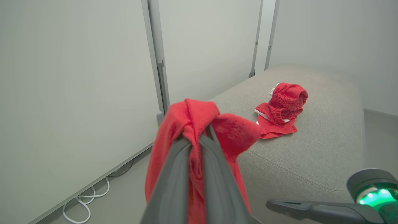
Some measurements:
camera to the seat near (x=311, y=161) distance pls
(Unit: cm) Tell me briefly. The seat near (x=311, y=161) is at a depth of 35.4 centimeters.
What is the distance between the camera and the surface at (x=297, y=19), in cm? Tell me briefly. The range from the camera to the surface at (x=297, y=19) is 110.3 centimeters.
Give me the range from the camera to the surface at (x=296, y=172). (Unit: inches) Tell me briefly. The z-distance from the camera to the surface at (x=296, y=172) is 13.7 inches.
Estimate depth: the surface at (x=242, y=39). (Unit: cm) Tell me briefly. The range from the camera to the surface at (x=242, y=39) is 119.0 centimeters.
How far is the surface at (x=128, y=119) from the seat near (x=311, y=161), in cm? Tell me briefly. The seat near (x=311, y=161) lies at a distance from the surface at (x=128, y=119) of about 67.1 centimeters.
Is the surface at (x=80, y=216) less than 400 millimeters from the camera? no
